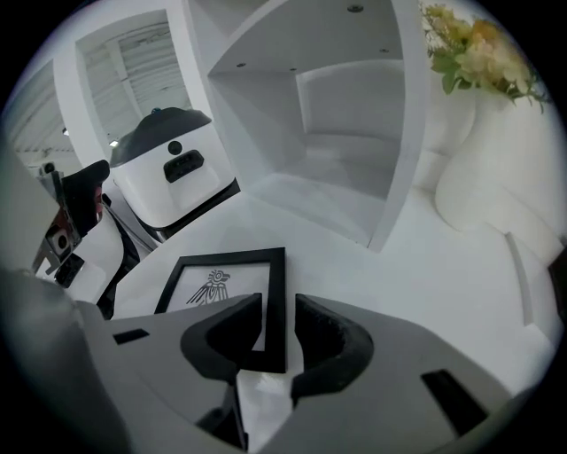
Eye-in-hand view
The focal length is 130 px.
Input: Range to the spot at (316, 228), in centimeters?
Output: Around 17.7 centimeters.
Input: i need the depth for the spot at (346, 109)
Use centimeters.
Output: Depth: 23.0 centimeters.
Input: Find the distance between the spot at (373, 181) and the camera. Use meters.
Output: It's roughly 0.217 meters from the lens.
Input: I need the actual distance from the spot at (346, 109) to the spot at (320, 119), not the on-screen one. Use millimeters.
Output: That's roughly 76 millimeters.
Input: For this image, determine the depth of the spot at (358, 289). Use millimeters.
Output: Somewhere near 111 millimeters.
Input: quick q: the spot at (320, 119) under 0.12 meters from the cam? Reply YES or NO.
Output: NO
